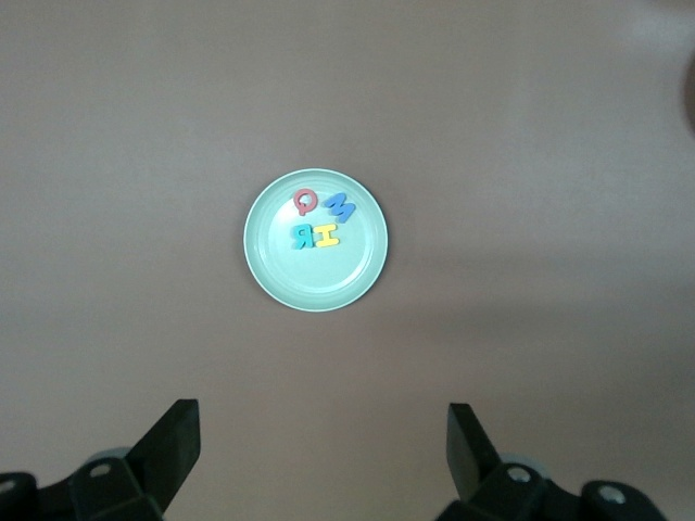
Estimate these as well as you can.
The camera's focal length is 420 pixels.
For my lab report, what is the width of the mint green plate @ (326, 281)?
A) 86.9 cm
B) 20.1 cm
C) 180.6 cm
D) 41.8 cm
B) 20.1 cm
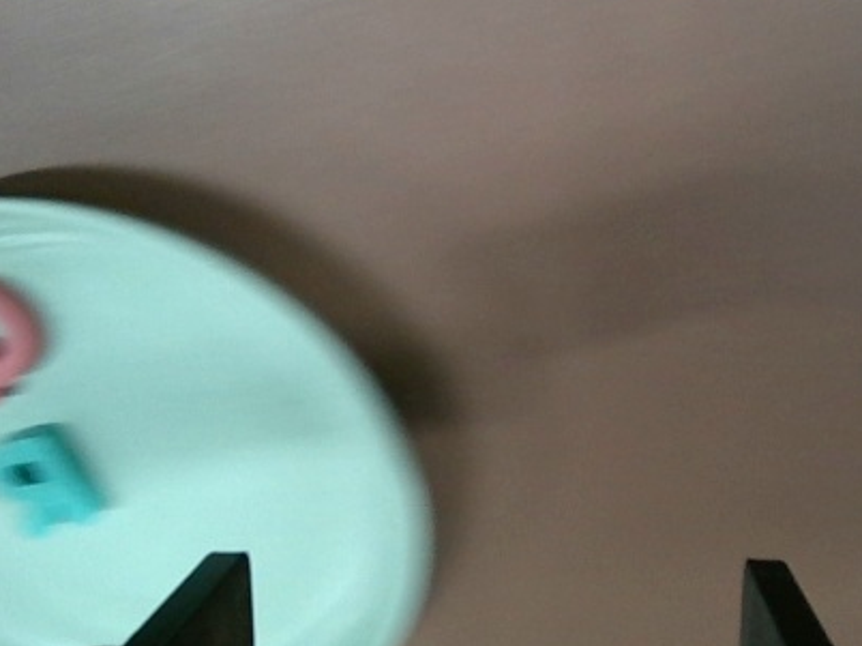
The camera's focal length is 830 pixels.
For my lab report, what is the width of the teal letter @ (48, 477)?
2.4 cm
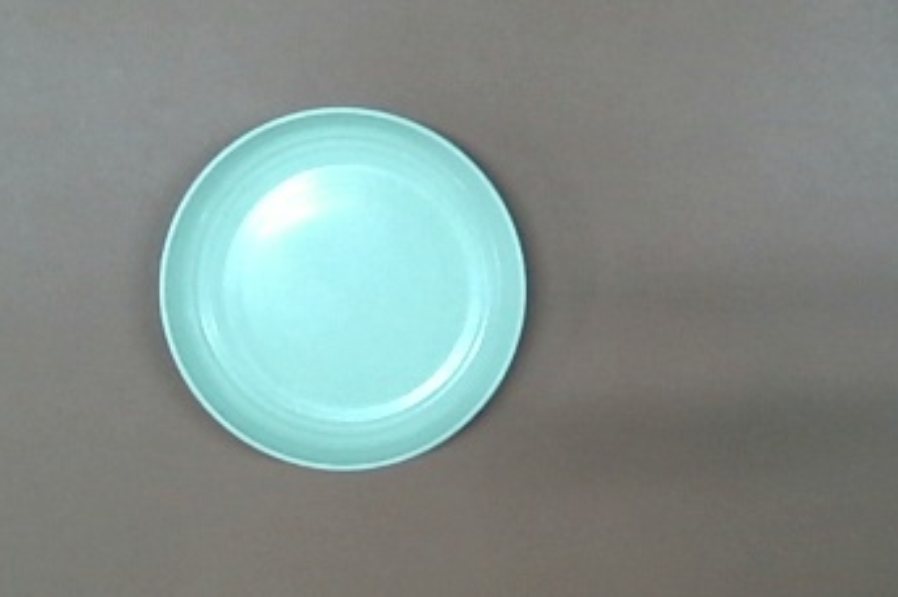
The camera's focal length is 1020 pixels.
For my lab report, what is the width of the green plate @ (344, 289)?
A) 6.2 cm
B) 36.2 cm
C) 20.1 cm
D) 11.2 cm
C) 20.1 cm
